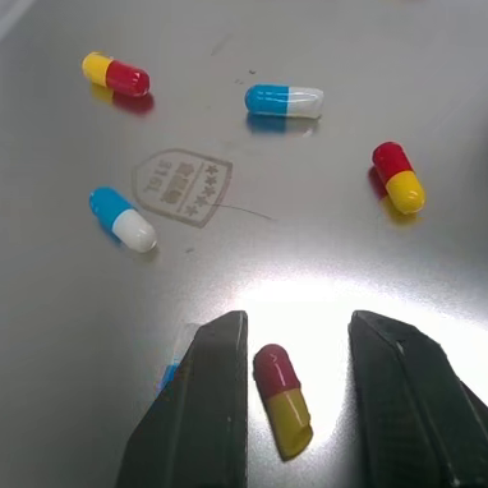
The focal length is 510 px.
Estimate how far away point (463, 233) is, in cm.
11.3
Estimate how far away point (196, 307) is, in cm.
10.8
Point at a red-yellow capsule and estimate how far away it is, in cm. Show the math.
Location: (284, 397)
Endpoints: (265, 345), (301, 453)
Apparent size = sqrt((301 - 265)**2 + (453 - 345)**2) = 114 px
Real size ~ 2.1 cm
Depth = focal length * real size / apparent size = 510 * 2.1 / 114 = 9.4 cm
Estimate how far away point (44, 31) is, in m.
0.148
